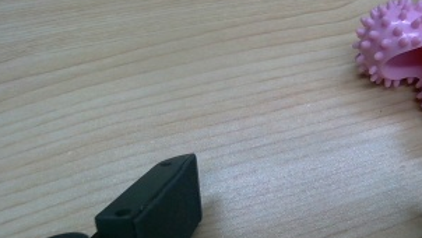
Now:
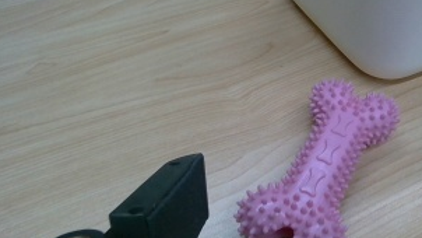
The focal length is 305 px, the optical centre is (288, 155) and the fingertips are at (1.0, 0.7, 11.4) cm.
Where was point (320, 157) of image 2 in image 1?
out of view
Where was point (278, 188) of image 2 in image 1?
[421, 5]
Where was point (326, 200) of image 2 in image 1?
out of view
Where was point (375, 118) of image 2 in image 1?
out of view
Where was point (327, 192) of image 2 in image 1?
out of view
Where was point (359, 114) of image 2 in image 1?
out of view
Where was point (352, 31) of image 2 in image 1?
out of view
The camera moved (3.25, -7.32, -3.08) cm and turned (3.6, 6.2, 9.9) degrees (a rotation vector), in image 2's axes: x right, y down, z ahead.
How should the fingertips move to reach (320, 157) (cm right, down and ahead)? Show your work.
In image 1: out of view, so can't triangulate
Estimated depth: about 16.1 cm
Right of the camera = (x - centre x) * depth / focal length = (320 - 288) * 16.1 / 305 = 1.7 cm
Down from the camera = (y - centre y) * depth / focal length = (157 - 155) * 16.1 / 305 = 0.1 cm
From the fingertips = (right, down, depth) - fingertips = (1.7, 0.1, 16.1) - (1.0, 0.7, 11.4) = (0.7, -0.6, 4.7) cm
If I closed now, would that point be between the fingertips? no
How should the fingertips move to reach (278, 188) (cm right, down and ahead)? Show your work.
In image 1: (421, 5)
Lens distortion: small
Without the rotation = (421, 5) rotated by (-3.6, -6.2, -9.9) degrees = (356, 16)
Parallax in y = 16 - 188 = -172 px
Pixels from centre = 16 - 155 = -139 px
Depth = (focal length * move down - pixels from centre * move ahead) / parallax = (305 * (-7.32) - (-139) * (-3.08)) / (-172) = (-2232.6 - 428.12) / (-172) = -2660.72 / (-172) = 15.5 cm
Right of the camera = (x - centre x) * depth / focal length = (278 - 288) * 15.5 / 305 = -0.5 cm
Down from the camera = (y - centre y) * depth / focal length = (188 - 155) * 15.5 / 305 = 1.7 cm
From the fingertips = (right, down, depth) - fingertips = (-0.5, 1.7, 15.5) - (1.0, 0.7, 11.4) = (-1.5, 1.0, 4.1) cm
If I closed now, would that point be between the fingertips? no
